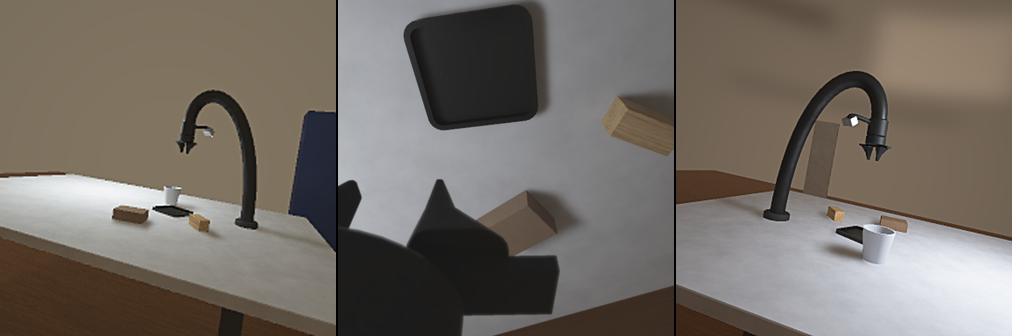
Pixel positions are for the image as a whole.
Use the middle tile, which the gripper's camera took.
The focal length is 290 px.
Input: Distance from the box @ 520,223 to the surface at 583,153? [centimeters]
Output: approx. 13.8 cm
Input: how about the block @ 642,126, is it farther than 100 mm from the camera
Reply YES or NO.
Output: YES
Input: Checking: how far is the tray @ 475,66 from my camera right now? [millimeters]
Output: approx. 335 mm
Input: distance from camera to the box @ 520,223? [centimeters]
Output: approx. 43.8 cm
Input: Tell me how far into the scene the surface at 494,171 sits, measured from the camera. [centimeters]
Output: approx. 42.6 cm
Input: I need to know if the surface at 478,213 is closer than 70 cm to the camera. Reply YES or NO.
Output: YES
